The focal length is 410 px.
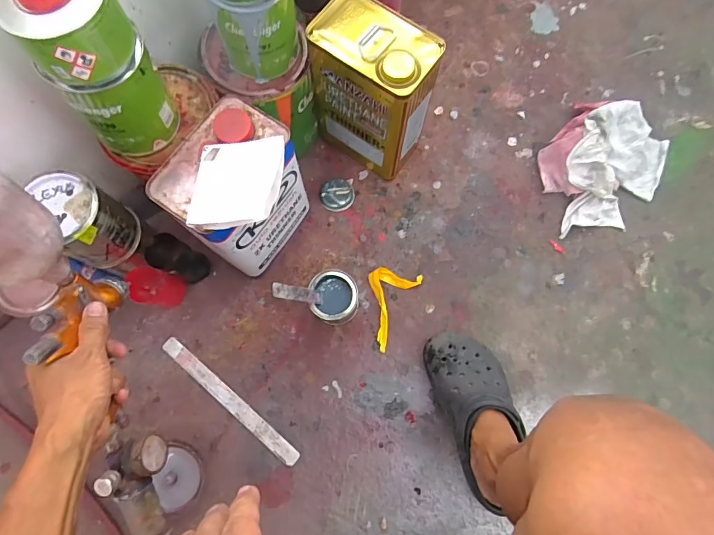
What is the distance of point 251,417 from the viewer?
66.7 centimetres

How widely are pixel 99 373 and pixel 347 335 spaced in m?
0.378

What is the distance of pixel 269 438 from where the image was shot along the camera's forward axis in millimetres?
659

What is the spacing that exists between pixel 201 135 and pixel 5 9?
0.198m

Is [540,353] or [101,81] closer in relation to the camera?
[101,81]

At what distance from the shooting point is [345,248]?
2.408ft

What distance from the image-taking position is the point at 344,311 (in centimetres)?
61.7

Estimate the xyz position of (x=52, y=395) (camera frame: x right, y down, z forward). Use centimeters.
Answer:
(-27.7, 11.6, 38.2)

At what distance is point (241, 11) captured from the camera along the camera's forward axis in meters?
0.494

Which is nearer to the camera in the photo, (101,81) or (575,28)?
(101,81)

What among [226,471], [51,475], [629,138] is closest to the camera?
[51,475]

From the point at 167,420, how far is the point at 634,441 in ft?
2.169

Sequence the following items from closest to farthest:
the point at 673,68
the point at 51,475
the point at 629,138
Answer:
the point at 51,475 → the point at 629,138 → the point at 673,68

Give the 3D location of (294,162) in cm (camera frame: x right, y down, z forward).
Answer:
(-8.4, -14.4, 56.8)

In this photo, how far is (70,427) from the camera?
0.367m

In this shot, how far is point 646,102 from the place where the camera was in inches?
32.85

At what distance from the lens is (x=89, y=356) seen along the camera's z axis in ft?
1.328

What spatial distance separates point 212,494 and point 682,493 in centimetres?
63.9

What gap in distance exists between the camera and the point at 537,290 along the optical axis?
71.8 centimetres

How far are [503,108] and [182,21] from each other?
1.930 ft

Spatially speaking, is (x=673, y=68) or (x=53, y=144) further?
(x=673, y=68)

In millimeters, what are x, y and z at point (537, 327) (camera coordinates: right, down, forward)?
(309, 103, 701)

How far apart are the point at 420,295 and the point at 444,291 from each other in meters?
0.042
